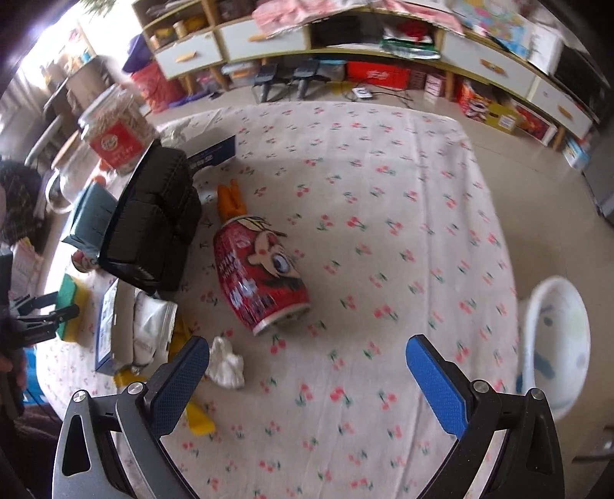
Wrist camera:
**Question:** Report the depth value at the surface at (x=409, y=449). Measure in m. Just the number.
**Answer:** 0.138

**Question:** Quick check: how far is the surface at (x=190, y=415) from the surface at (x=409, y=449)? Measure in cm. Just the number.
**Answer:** 18.1

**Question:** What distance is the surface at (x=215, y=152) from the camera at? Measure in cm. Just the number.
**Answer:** 21.3

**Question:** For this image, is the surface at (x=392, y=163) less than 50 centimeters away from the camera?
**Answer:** Yes

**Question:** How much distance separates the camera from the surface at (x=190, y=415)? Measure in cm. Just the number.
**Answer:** 15.0

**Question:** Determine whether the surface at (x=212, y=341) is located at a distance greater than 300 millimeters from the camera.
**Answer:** No

